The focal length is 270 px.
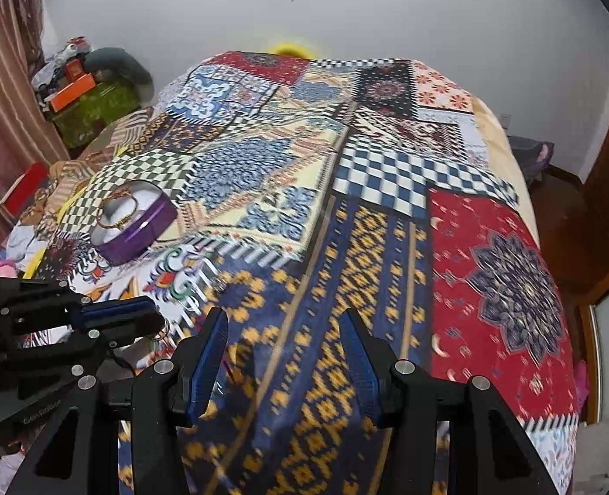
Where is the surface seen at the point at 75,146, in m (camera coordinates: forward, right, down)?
(1.179, -1.464, -0.672)

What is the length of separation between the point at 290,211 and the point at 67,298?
0.580ft

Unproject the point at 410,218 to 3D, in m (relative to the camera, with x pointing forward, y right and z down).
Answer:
(0.218, 0.091, -0.024)

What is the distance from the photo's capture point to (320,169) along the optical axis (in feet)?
0.757

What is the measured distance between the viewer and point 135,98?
4.303 ft

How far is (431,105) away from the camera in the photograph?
0.470 m

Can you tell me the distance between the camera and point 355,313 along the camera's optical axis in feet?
0.368

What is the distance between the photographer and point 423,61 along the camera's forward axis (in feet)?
3.324

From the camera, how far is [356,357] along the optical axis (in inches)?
3.62

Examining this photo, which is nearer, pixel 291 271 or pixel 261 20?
pixel 291 271

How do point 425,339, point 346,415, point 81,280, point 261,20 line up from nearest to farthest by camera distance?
point 346,415 < point 425,339 < point 81,280 < point 261,20

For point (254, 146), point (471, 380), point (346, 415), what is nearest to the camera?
point (471, 380)

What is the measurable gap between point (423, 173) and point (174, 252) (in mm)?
245

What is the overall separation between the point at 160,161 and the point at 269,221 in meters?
0.268

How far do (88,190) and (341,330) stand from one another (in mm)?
424

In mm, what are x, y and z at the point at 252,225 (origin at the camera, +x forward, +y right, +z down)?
(199, -39, -17)

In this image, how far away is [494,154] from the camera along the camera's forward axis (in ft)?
1.246

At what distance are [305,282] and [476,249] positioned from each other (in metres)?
0.146

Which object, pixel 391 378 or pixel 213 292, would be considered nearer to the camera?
pixel 391 378

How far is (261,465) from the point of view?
9.1cm

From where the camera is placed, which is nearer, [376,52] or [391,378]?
[391,378]

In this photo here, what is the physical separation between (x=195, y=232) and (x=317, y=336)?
0.128 metres

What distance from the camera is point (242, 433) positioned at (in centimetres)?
10.3
